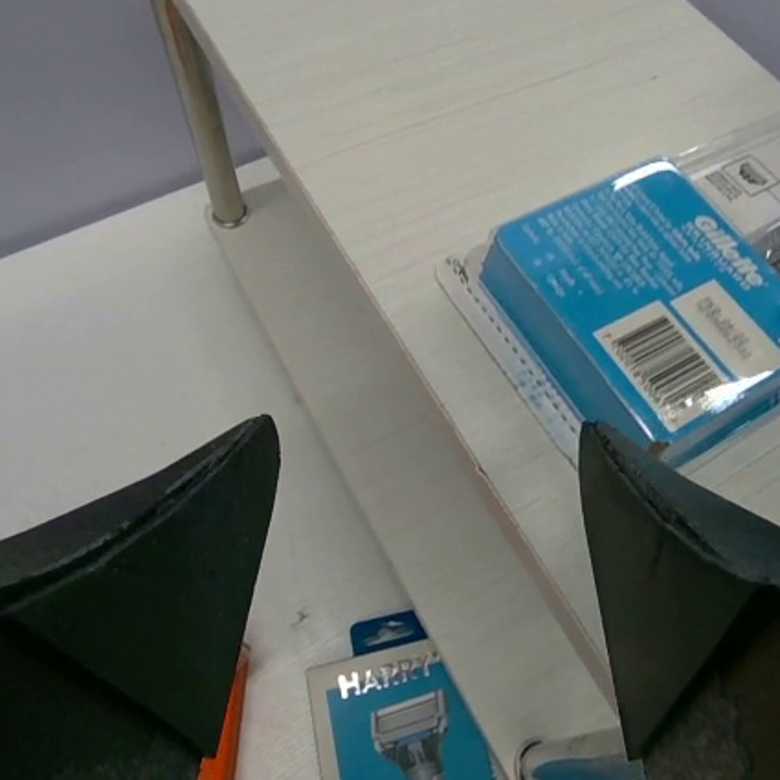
fingertip plane to the blue-and-white box seen at column 672, row 338: 4.7 cm
the blue-and-white box seen at column 672, row 338 lateral displacement: right: 6.4 cm
